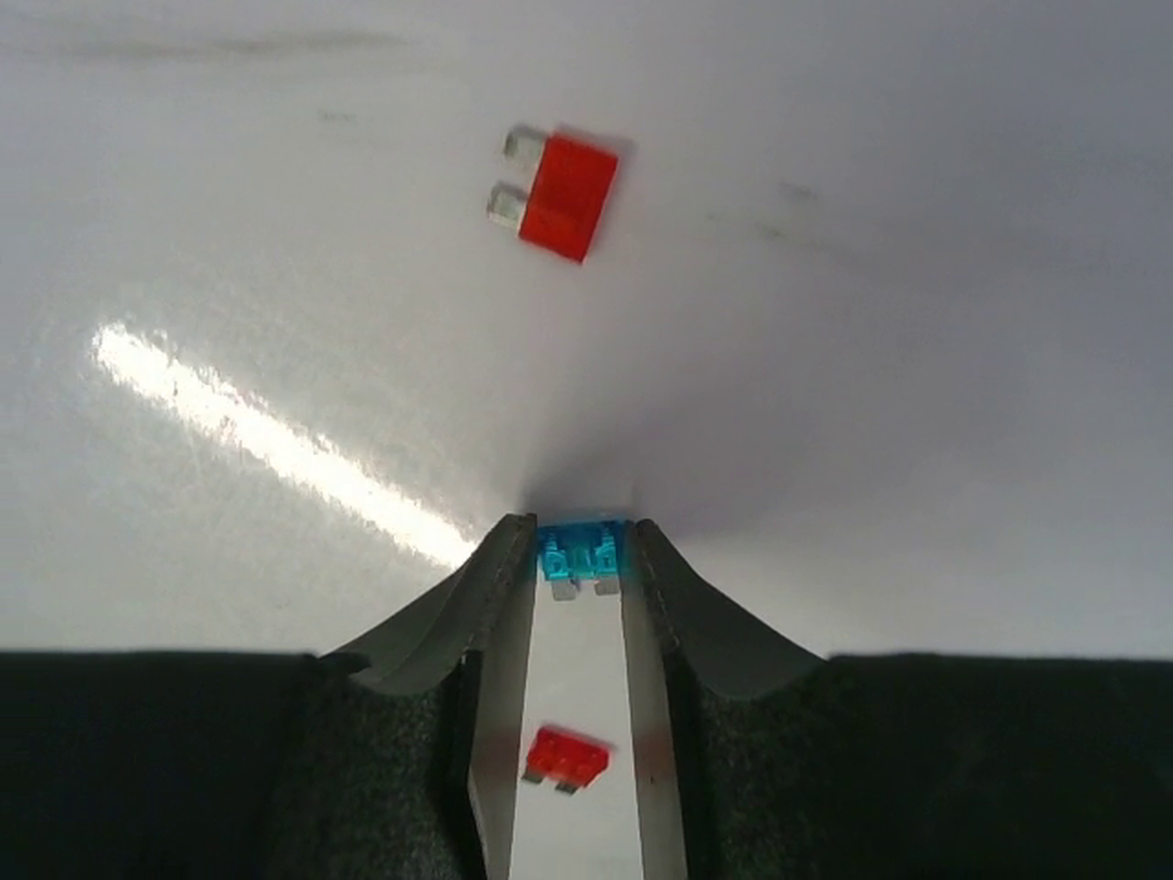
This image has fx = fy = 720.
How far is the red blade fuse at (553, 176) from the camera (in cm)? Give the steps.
Physical size ≈ 1.9 cm
Edges: (530, 243), (568, 136)
Size in the image = √((568 − 530)² + (243 − 136)²) = 114 px
Distance = focal length × physical size / size in the image = 720 × 1.9 / 114 = 12.0 cm
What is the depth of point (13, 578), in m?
0.165
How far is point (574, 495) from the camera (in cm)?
15.0
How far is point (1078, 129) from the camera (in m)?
0.117
